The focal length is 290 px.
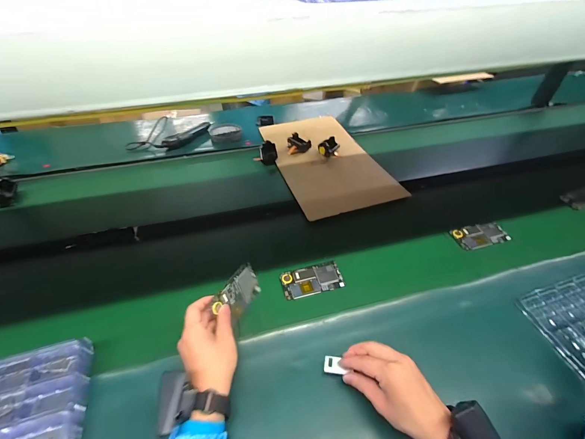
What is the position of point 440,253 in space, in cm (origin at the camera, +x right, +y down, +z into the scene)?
(33.1, 7.5, 64.2)

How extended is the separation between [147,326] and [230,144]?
2.178 feet

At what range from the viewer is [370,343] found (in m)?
0.429

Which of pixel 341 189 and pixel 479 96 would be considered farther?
pixel 479 96

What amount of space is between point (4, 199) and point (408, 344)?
3.440 ft

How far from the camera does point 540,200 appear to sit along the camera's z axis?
90.5 centimetres

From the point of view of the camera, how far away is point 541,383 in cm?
45.8

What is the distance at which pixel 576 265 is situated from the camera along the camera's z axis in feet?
1.932

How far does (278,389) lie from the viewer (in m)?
0.447

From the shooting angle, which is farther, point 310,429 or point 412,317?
point 412,317

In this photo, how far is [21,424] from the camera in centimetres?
39.6

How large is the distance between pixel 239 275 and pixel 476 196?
0.951m

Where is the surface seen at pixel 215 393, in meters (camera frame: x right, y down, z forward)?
(-0.103, 0.230, 0.379)

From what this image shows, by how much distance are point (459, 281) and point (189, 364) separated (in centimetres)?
53.5

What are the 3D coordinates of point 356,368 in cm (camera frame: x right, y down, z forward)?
(9.2, 21.4, 41.2)

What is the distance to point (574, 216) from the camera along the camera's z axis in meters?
0.833

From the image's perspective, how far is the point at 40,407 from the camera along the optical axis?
415 millimetres

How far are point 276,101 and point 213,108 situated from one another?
383 mm

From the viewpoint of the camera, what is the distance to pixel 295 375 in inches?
18.12

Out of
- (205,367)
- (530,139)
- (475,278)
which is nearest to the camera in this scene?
(205,367)

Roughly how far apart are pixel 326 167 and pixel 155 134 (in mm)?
628

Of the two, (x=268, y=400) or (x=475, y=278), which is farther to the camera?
(x=475, y=278)

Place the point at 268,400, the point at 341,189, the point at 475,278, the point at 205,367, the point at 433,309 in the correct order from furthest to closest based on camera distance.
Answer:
the point at 341,189 → the point at 475,278 → the point at 433,309 → the point at 268,400 → the point at 205,367
